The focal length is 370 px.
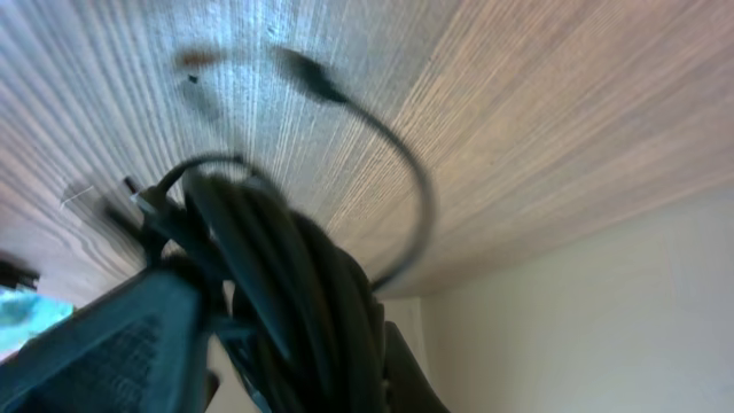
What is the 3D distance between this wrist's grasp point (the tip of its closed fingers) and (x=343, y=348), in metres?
0.02

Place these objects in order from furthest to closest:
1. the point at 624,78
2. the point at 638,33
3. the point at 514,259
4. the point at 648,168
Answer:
the point at 514,259 > the point at 648,168 > the point at 624,78 > the point at 638,33

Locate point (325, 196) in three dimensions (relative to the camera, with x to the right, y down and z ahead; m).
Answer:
(-0.037, -0.009, 0.323)

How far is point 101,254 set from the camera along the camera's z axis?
0.42 meters

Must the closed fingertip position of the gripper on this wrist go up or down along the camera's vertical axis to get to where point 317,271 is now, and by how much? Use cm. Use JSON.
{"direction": "up", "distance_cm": 1.9}

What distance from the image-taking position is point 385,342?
0.08 m

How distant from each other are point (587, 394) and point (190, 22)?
2.158 feet

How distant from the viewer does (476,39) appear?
171 millimetres

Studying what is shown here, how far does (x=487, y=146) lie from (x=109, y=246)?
1.286ft

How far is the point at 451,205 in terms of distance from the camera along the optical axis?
14.68 inches

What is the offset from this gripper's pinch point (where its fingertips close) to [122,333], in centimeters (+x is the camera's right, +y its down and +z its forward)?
(-6.5, 0.0, 0.3)

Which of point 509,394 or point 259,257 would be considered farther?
point 509,394

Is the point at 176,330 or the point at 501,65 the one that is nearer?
the point at 176,330

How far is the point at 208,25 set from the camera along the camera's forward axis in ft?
0.50

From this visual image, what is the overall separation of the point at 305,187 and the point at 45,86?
0.17 metres

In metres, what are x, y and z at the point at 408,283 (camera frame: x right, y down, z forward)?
(0.088, 0.162, 0.793)

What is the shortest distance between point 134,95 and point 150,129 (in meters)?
0.03

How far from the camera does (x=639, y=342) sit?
471mm

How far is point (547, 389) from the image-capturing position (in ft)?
2.02

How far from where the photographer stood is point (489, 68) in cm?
19.0

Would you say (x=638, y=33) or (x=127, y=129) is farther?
(x=127, y=129)

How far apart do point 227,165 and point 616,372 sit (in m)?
0.56

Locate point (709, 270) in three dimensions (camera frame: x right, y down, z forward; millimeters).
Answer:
(371, 68, 400)

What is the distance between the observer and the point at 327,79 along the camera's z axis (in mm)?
187

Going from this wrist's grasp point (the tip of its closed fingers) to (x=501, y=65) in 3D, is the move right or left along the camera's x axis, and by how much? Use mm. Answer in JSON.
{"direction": "right", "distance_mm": 69}

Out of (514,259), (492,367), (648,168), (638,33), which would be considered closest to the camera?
(638,33)

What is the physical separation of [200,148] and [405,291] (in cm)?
73.4
